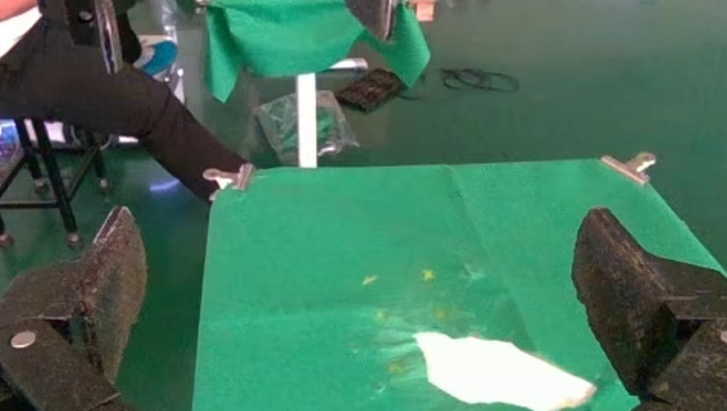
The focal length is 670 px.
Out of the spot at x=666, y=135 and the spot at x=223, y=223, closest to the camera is the spot at x=223, y=223.
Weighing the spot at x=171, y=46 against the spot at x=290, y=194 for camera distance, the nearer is the spot at x=290, y=194.
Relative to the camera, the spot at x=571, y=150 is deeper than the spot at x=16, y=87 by 0.92 metres.
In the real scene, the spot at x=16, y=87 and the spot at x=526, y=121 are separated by 1.74 metres, point to point.
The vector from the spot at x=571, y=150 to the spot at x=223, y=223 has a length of 1.77 metres.
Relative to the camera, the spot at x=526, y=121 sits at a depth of 2.50 metres.
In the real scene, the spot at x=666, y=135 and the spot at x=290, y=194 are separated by 1.97 metres, point to point.
